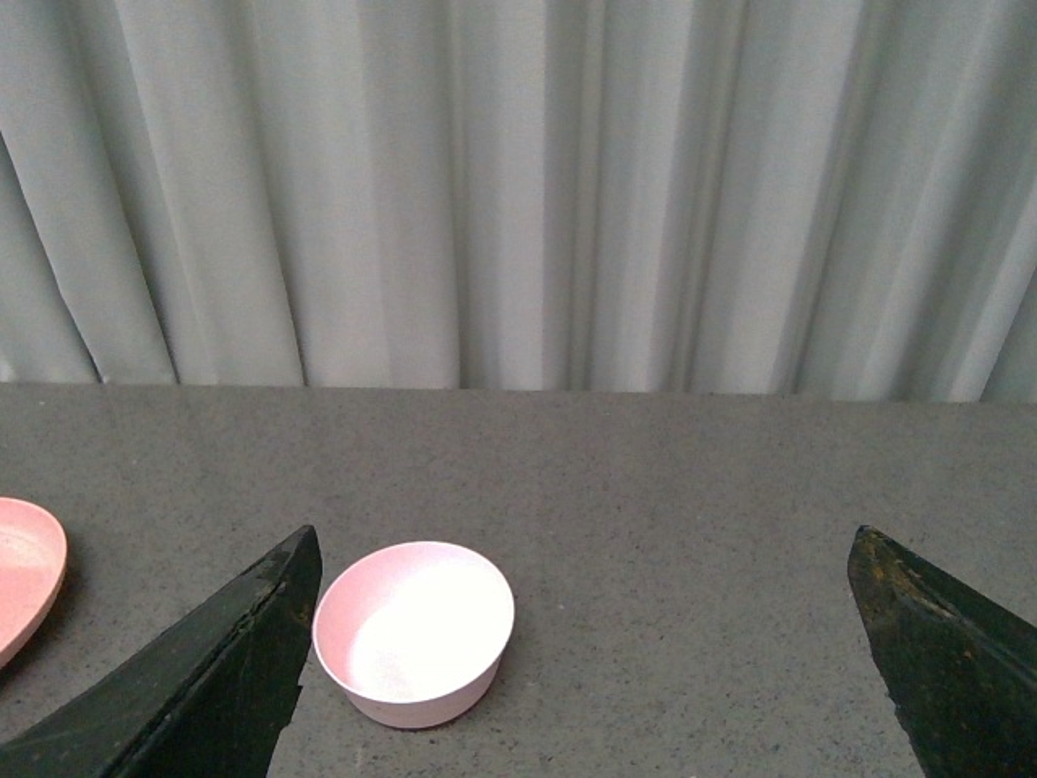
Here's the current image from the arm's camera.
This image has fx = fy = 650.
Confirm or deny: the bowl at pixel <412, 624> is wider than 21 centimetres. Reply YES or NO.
NO.
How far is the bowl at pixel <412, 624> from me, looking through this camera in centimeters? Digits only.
44.0
